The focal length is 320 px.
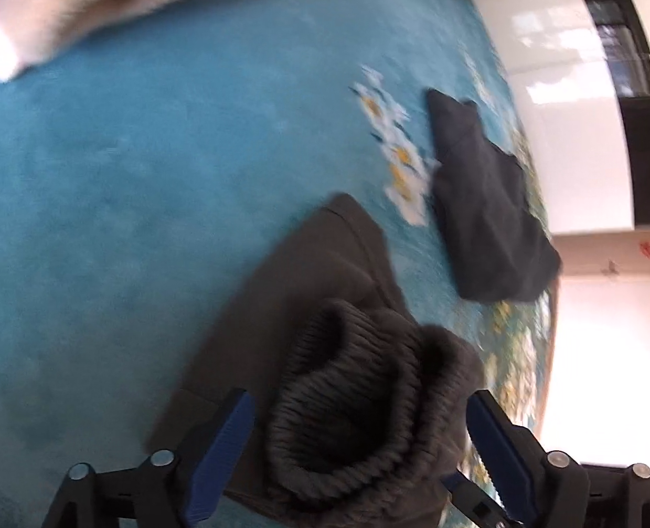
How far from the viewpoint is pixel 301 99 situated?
239 mm

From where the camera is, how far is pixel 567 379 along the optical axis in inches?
78.19

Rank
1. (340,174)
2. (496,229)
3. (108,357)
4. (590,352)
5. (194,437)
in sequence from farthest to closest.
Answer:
(590,352), (496,229), (340,174), (108,357), (194,437)

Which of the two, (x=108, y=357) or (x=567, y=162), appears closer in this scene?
(x=108, y=357)

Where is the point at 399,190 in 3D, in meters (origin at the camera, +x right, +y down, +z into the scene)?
(0.077, -0.079, 0.328)

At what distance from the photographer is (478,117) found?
448 millimetres

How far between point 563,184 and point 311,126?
189.1 centimetres

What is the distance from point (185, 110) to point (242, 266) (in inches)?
4.06

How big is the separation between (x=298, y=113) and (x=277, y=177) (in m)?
0.064

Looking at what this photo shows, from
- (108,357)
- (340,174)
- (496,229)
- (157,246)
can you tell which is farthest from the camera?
(496,229)

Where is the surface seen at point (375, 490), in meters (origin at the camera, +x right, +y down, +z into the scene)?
(0.020, 0.098, 0.115)

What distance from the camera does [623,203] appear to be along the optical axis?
130.3cm

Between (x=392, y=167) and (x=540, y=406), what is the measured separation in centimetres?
114.5

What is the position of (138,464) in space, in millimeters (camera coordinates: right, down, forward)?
(-98, 95, 119)

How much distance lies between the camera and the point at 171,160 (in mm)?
160

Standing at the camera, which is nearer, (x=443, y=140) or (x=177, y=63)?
(x=177, y=63)

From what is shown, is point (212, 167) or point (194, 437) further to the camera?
point (212, 167)

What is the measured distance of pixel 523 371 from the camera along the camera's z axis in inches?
27.00

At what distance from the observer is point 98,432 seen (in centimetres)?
11.0

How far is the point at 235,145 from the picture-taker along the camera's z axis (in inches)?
7.57

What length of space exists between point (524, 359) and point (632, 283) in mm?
2729

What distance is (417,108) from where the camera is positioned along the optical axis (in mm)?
389

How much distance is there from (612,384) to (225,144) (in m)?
2.986
